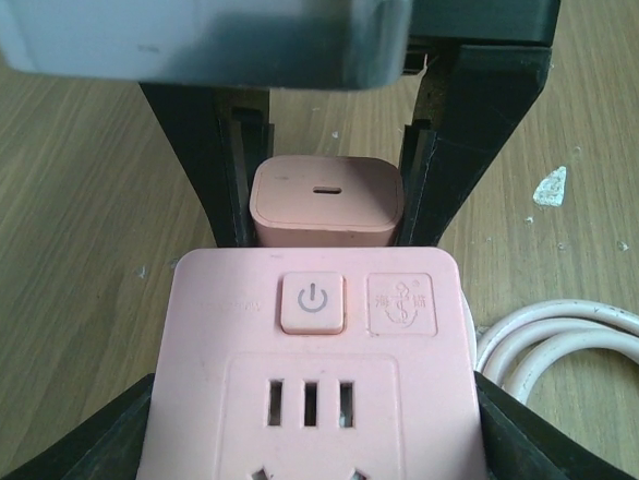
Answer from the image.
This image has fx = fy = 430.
[request] Say the depth of the surface at 577,8. Roughly is fine. Reply in plain English.
[reply] It's roughly 28 centimetres from the lens.
[request] Which one's nearer, the surface at 350,469 or the surface at 438,223? Reply in plain English.
[reply] The surface at 350,469, by the look of it.
[request] Is the distance from the camera to the surface at 51,276 smaller than the distance from the camera to the surface at 10,451? Reply YES or NO.
[reply] NO
[request] I'm wondering how far the surface at 594,7 is from the surface at 614,37. Roughly is fine. Reply in plain English.
[reply] About 3 centimetres apart.
[request] Work out how far the surface at 614,37 is from the camera's viewpoint. Roughly is fine. Reply in plain English.
[reply] 26 centimetres.
[request] In this picture, how far from the camera is the surface at 594,7? Roughly is fine. Reply in plain English.
[reply] Looks like 28 centimetres.
